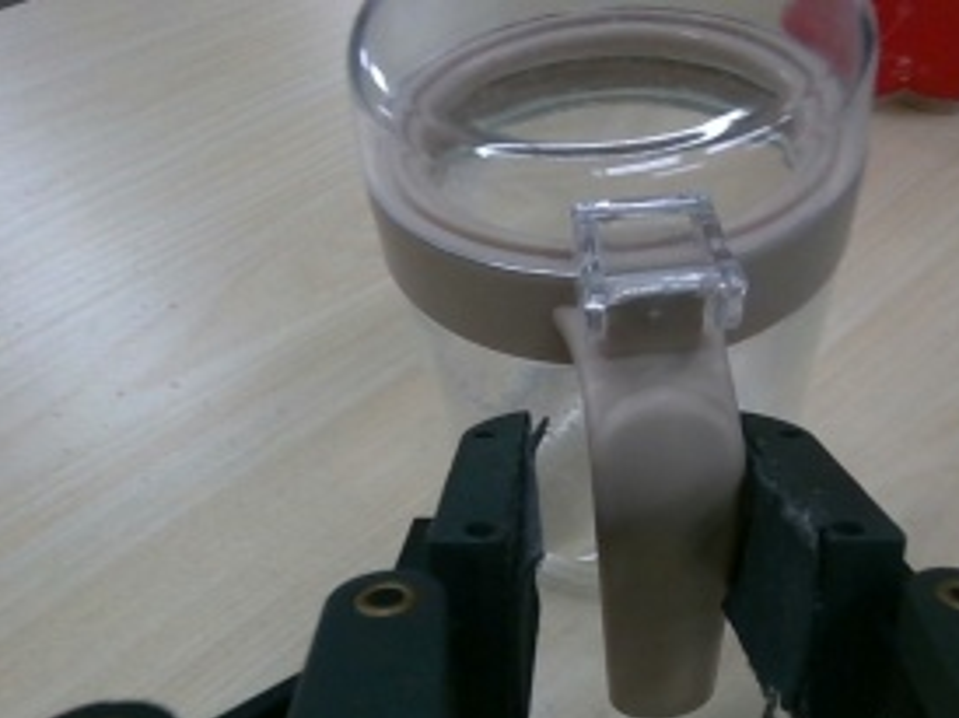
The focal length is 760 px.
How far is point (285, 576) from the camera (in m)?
0.177
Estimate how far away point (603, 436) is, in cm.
8.6
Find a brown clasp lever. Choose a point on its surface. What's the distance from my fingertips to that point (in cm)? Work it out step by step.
Where the fingertips would meet: at (635, 471), depth: about 11.4 cm
Brown clasp lever: at (666, 527), depth: about 8.9 cm
Forward = object depth - fingertip depth = 8.9 - 11.4 = -2.5 cm
Right of the fingertips: about 0.2 cm
Down from the fingertips: about 0.5 cm
Straight-line distance = sqrt(forward^2 + right^2 + down^2) = sqrt((-2.5)^2 + 0.2^2 + 0.5^2) = 2.6 cm
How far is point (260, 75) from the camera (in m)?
0.331
